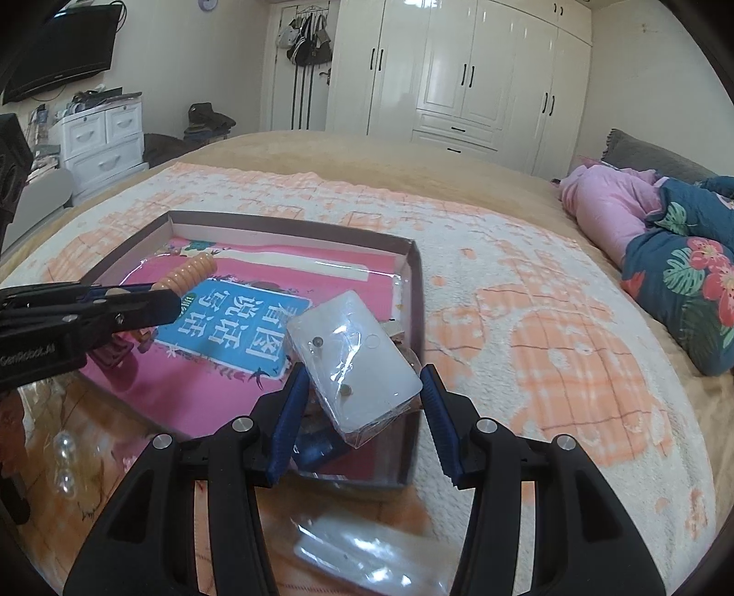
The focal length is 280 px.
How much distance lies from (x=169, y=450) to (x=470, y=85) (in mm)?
2753

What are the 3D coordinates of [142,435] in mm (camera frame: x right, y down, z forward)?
(-138, 83, 120)

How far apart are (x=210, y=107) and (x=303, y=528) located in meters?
2.75

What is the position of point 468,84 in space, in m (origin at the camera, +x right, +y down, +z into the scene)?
(0.901, -1.881, 1.773)

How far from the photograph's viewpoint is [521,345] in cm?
21.9

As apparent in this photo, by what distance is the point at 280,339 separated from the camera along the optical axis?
199 mm

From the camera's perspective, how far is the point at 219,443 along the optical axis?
65 millimetres

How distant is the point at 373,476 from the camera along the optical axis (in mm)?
106

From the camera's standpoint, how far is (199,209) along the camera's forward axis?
367mm

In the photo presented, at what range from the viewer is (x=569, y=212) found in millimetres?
742

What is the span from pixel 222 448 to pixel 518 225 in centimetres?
58.1

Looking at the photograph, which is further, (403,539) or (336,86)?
(336,86)

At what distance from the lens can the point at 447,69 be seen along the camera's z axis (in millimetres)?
1735

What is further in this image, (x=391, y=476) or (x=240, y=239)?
(x=240, y=239)

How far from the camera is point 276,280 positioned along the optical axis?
0.25 m

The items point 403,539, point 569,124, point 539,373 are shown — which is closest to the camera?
point 403,539

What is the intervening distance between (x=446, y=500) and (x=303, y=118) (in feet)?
11.18

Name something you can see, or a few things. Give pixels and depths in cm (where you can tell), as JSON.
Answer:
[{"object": "orange blanket", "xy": [551, 321], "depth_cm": 25.1}, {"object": "clear earring packet", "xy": [353, 362]}]
